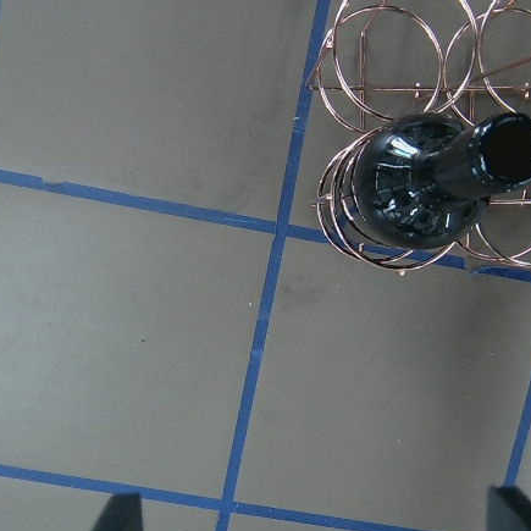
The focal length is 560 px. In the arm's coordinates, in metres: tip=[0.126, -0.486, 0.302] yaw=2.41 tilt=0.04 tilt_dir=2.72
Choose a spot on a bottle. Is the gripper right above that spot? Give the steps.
Bottle: at (427, 173)
Where the gripper would land: (270, 334)
Error right in the picture: about 0.067 m
Error up in the picture: about 0.104 m
Picture right, in the arm's axes = (cos(yaw), sin(yaw)) = (cos(2.41), sin(2.41)) = (-0.744, 0.668)
Picture up, in the arm's axes = (-sin(yaw), cos(yaw)) = (-0.668, -0.744)
Move = error right * picture right + error up * picture up = 0.067 * (-0.744, 0.668) + 0.104 * (-0.668, -0.744) = (-0.119, -0.033) m
Goal = tip + move = (0.126, -0.486) + (-0.119, -0.033) = (0.007, -0.519) m
Length of the move = sqrt((-0.119)^2 + (-0.033)^2) = 0.123 m
Lined up (within 0.02 m)? 0.123 >= 0.02, so no
